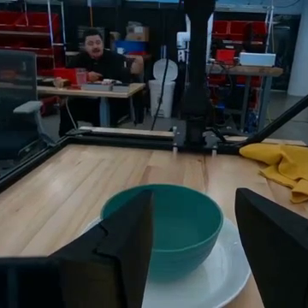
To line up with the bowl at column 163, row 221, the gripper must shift left.
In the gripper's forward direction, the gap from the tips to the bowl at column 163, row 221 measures 25.4 cm.
